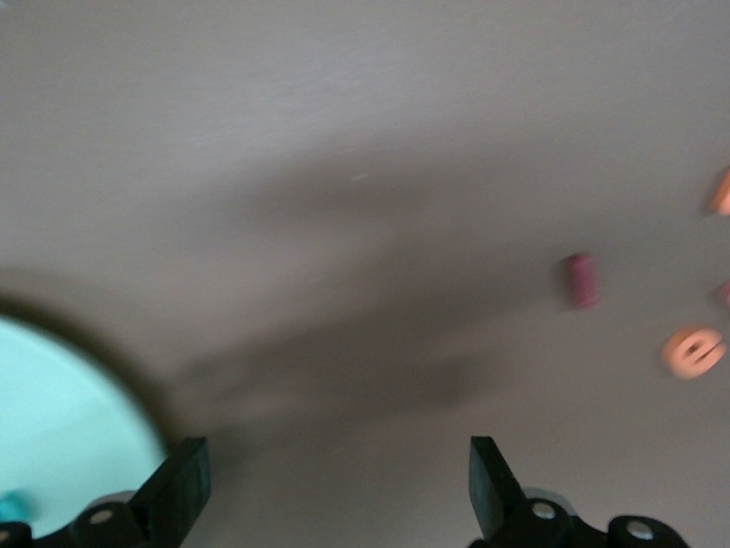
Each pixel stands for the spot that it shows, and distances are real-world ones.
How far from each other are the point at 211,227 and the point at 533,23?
168mm

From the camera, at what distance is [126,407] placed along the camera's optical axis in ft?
0.65

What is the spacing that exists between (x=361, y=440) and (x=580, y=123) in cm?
19.3

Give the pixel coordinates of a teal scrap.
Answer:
[9, 505]

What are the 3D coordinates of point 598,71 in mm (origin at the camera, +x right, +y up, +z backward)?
(103, 93, -197)

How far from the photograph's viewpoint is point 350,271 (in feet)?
0.70

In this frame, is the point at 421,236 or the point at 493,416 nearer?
the point at 421,236

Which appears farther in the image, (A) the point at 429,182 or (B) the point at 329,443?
(B) the point at 329,443

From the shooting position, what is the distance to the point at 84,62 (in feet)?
0.59

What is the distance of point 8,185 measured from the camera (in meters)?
0.19

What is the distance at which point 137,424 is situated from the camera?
0.665 feet

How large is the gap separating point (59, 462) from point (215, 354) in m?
0.10

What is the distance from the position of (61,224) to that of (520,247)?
0.21 m

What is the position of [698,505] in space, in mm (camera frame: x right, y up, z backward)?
(205, -140, -272)

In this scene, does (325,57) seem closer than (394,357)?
Yes

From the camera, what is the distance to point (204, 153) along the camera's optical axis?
0.19 metres

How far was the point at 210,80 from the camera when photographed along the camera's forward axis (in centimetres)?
18.6

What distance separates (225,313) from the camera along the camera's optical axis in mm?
214
